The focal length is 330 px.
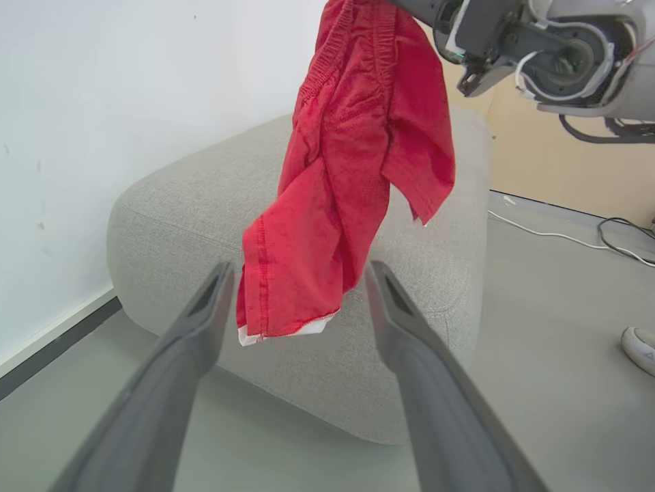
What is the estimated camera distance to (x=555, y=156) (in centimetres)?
133.4

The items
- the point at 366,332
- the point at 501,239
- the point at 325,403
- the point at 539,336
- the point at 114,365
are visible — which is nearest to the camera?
the point at 366,332

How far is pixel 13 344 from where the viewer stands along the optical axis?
48.6 centimetres

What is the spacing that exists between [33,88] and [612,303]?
1.37m

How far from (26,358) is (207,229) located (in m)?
0.42

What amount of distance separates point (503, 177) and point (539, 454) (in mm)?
1160

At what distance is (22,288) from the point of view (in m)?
0.48

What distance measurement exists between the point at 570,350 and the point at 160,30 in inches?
43.29

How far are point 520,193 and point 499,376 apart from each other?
101.1cm

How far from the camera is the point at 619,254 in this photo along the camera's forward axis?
1.17 metres

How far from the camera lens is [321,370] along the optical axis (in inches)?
16.06

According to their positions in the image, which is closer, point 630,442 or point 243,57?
point 630,442

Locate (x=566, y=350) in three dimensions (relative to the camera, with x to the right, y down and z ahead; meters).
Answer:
(0.552, 0.240, 0.775)

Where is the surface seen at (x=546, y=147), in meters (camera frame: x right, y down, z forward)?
(0.845, -0.381, 1.331)

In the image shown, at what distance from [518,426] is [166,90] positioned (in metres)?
0.92

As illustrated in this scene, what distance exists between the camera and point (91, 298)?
1.999ft

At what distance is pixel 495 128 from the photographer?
1368 mm

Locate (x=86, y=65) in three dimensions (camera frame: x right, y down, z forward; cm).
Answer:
(-38.4, -29.1, 49.1)

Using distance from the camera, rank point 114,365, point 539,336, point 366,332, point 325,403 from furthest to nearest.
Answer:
point 539,336 > point 114,365 > point 325,403 > point 366,332

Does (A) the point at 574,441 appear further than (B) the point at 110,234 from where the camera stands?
Yes

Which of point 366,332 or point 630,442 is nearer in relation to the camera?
point 366,332

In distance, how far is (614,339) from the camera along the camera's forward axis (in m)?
0.82

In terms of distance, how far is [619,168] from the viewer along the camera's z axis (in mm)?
1268
